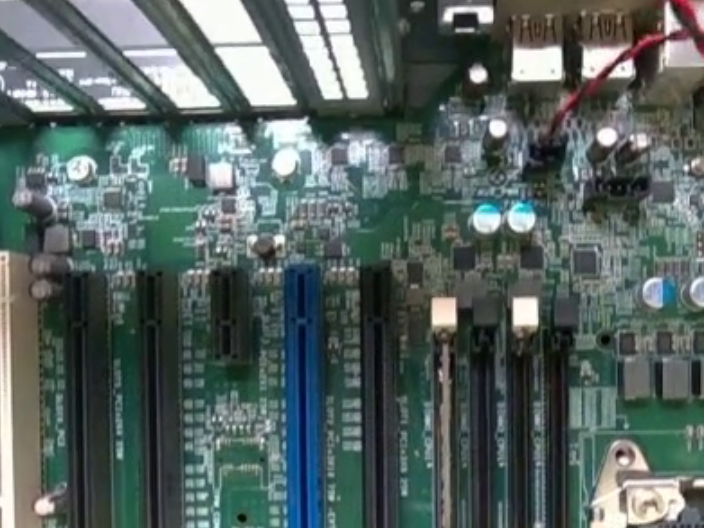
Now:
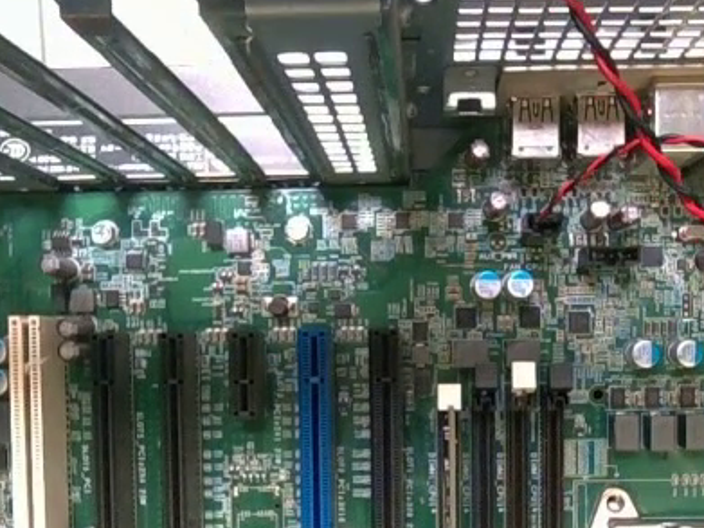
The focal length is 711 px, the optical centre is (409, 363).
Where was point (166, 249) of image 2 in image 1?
[146, 186]
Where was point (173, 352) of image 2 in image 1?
[151, 290]
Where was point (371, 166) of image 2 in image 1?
[362, 90]
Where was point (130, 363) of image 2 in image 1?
[107, 307]
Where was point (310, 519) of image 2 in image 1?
[297, 473]
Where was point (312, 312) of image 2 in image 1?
[300, 252]
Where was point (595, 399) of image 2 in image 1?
[602, 344]
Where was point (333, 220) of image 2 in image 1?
[323, 155]
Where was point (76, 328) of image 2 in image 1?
[49, 266]
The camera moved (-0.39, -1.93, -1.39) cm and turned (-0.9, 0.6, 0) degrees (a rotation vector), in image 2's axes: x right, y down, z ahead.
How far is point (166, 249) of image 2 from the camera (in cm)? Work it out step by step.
In image 1: (146, 186)
Lens distortion: small
Without the rotation = (146, 186) rotated by (0.9, -0.6, 0) degrees = (136, 173)
Disparity in y = 173 - 249 = -76 px
Pixels from centre = 173 - 363 = -190 px
Depth = (focal length · move down - pixels from centre · move ahead) / disparity = (711 · (-1.93) - (-190) · (-1.39)) / (-76) = (-1372.23 - 264.1) / (-76) = -1636.33 / (-76) = 21.5 cm
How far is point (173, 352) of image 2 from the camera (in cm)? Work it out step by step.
In image 1: (151, 290)
Lens distortion: small
Without the rotation = (151, 290) rotated by (0.9, -0.6, 0) degrees = (142, 278)
Disparity in y = 278 - 352 = -74 px
Pixels from centre = 278 - 363 = -85 px
Depth = (focal length · move down - pixels from centre · move ahead) / disparity = (711 · (-1.93) - (-85) · (-1.39)) / (-74) = (-1372.23 - 118.15) / (-74) = -1490.38 / (-74) = 20.1 cm
